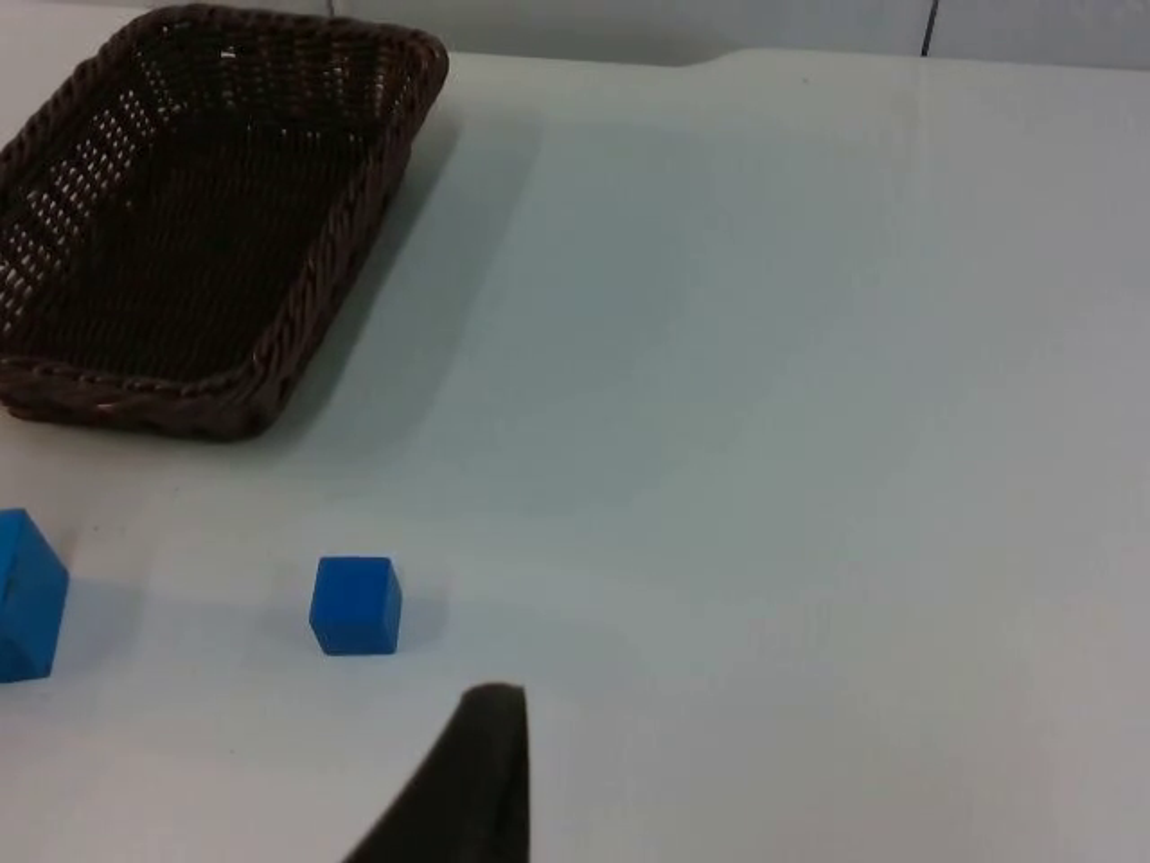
Which of the small blue block at (354, 604) or the basket at (351, 225) is the shorter distance from the camera?
(a) the basket (b) the small blue block

b

will need to grip the small blue block at (354, 604), how wide is it
(a) 38 millimeters (b) 65 millimeters

a

